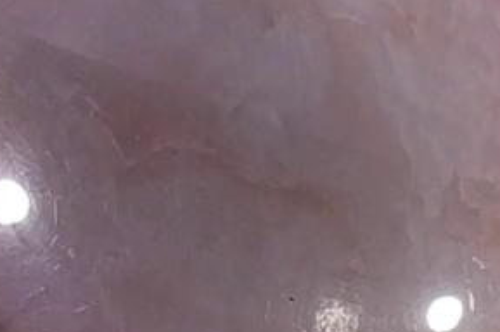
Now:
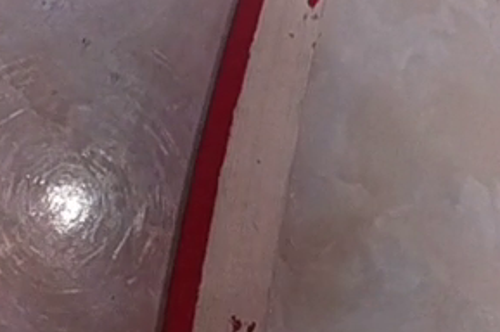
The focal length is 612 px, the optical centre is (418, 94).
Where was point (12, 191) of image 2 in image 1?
out of view
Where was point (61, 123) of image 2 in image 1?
out of view
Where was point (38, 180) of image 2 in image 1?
out of view
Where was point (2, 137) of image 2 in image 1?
out of view
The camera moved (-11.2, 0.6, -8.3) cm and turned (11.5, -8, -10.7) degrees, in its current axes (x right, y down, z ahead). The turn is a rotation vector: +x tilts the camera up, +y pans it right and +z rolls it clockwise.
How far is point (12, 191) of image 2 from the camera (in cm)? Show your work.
Match in image 1: out of view, so can't triangulate
Depth ≈ 10.4 cm
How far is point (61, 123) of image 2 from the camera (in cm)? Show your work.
Match in image 1: out of view, so can't triangulate
Depth ≈ 11.4 cm
